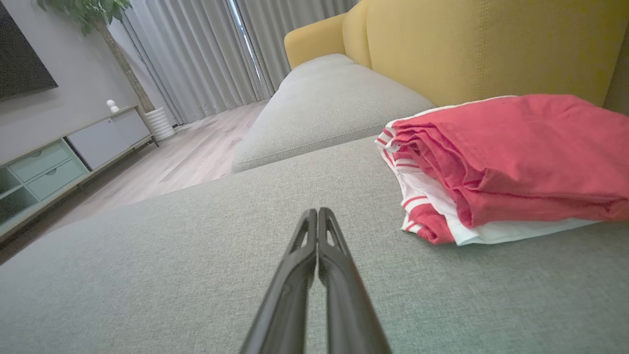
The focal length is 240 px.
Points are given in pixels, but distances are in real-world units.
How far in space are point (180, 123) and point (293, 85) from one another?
319.2 centimetres

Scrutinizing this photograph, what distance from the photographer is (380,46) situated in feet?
3.645

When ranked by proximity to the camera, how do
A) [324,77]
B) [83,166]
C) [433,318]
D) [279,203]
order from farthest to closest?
[83,166] > [324,77] > [279,203] > [433,318]

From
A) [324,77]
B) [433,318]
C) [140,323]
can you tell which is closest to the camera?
[433,318]

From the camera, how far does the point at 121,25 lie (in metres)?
2.995

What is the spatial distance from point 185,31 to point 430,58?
3668 millimetres

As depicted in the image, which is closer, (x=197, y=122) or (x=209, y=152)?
(x=209, y=152)

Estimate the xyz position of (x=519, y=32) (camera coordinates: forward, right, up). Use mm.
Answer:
(417, 371, 297)

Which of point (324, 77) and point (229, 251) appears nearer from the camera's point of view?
point (229, 251)

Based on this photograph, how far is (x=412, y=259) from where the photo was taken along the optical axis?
181mm

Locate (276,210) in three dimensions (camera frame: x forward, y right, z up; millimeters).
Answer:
(277, -44, -16)

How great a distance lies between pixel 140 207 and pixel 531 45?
77.0 centimetres

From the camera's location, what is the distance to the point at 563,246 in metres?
0.159

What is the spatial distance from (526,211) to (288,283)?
0.171m

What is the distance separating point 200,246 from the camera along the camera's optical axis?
260mm

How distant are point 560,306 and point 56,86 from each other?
328.6 cm

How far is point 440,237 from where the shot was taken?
0.560ft

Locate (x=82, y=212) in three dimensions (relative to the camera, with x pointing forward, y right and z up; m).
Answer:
(1.674, -1.663, -0.113)

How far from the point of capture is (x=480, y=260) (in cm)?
16.7

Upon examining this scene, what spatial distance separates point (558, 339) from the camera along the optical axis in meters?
0.122

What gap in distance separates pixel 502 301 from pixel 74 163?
2645 millimetres

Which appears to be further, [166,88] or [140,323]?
[166,88]

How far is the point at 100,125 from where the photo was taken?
2099 millimetres
